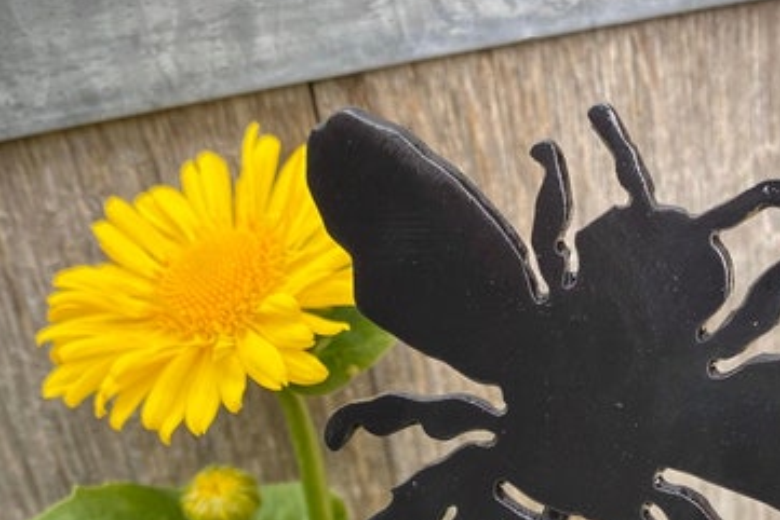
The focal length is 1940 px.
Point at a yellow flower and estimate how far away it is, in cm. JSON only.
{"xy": [199, 294], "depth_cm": 36.6}
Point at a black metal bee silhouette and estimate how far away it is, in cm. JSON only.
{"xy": [612, 398], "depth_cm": 32.6}
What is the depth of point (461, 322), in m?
0.329
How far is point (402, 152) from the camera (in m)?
0.317
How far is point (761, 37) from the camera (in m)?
0.390
